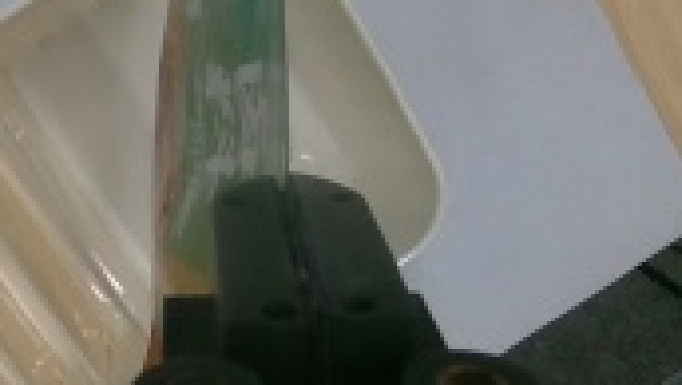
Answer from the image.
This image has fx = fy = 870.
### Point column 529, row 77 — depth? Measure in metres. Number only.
0.396

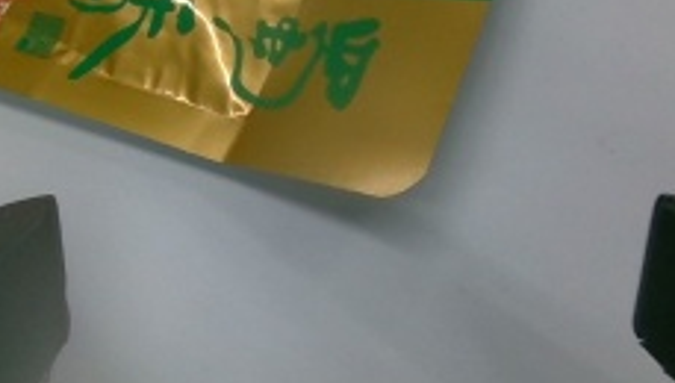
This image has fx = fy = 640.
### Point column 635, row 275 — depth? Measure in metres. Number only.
0.144

